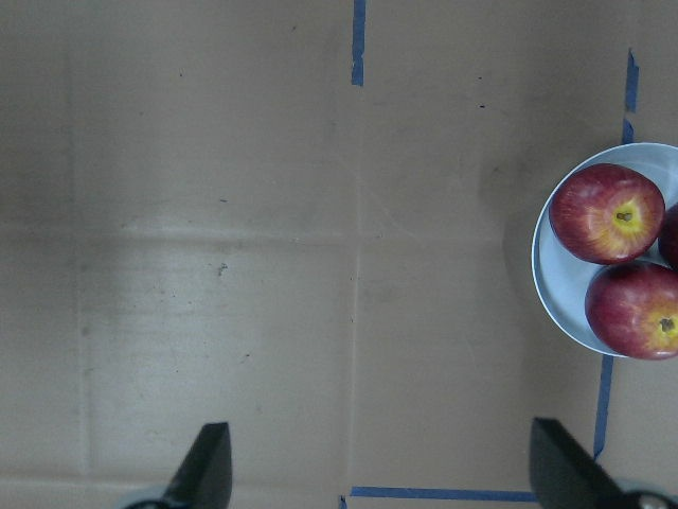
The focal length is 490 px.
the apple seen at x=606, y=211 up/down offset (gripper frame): 71 mm up
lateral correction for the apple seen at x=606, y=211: right
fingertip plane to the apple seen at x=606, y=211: 205 mm
